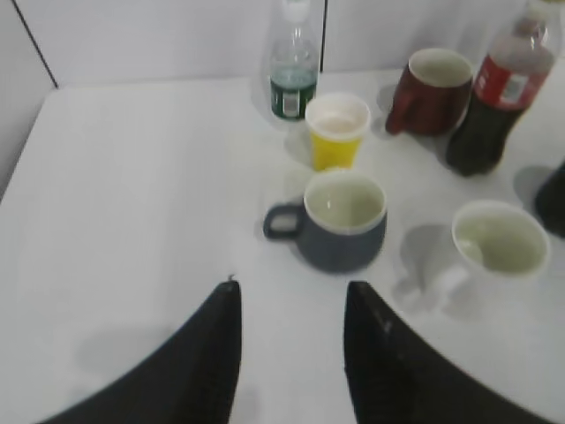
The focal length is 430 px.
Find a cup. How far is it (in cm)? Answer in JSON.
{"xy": [338, 233], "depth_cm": 38.3}
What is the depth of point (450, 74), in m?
0.545
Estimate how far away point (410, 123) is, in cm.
55.4
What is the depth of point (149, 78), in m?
0.644
